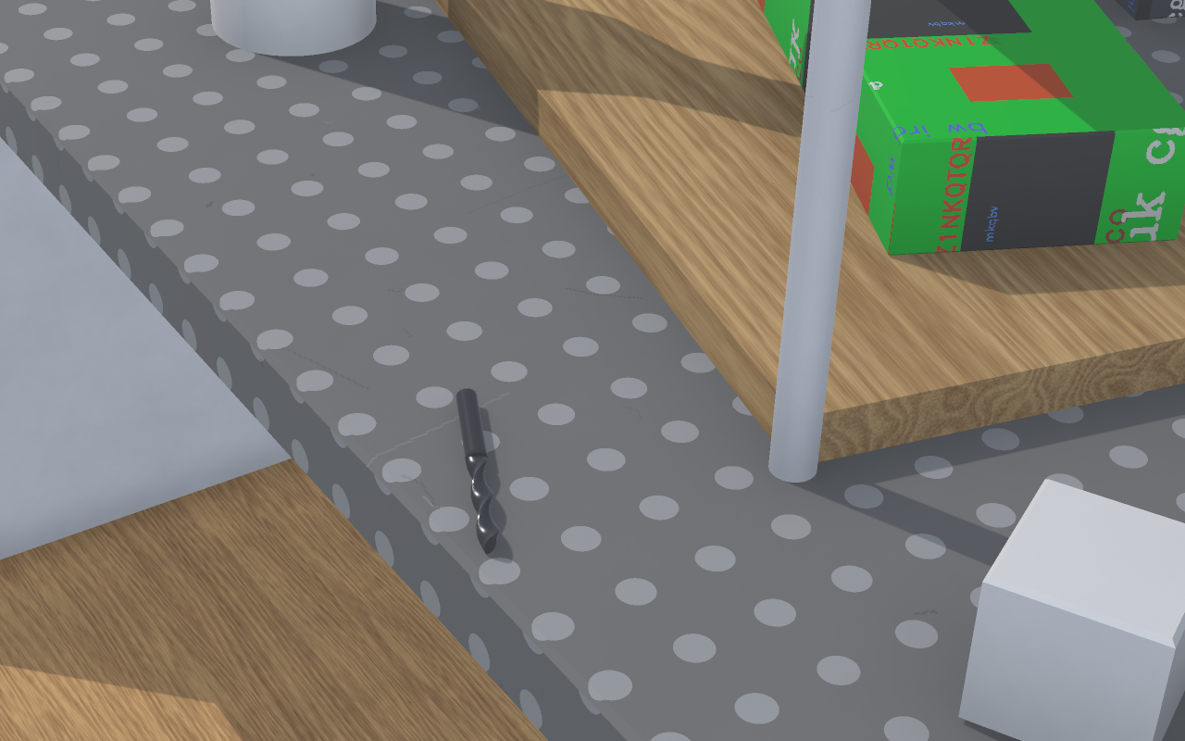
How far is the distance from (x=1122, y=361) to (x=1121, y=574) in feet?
0.45

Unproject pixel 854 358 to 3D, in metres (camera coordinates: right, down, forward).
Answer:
(0.072, -0.003, 0.580)

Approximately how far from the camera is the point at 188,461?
5.365ft

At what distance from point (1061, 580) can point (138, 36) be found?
437mm

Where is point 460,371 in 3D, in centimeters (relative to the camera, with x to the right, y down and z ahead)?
(-3.7, 0.0, 59.7)

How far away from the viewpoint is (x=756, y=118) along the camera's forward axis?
695 millimetres

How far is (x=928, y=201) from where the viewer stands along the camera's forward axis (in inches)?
24.25

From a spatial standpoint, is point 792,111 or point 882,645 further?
point 792,111

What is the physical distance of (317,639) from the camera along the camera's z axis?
4.978 feet

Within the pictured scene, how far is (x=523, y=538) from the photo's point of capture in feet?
1.76

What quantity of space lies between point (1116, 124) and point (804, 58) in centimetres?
12.5

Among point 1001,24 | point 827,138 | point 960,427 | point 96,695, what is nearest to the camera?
point 827,138

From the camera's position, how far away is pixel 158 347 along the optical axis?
5.137 ft

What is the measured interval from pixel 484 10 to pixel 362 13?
45mm

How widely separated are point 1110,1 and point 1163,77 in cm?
6.5

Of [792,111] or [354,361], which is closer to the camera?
[354,361]

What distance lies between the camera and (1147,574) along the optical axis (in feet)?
1.53

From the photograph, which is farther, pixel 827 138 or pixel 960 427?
pixel 960 427

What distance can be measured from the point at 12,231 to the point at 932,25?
92.7 centimetres

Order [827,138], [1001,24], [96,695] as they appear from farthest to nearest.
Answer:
[96,695], [1001,24], [827,138]

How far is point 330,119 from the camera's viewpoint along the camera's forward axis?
719 millimetres

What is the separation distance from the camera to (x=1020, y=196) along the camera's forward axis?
2.034 ft

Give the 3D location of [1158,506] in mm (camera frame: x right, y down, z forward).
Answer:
(148, 36, 556)
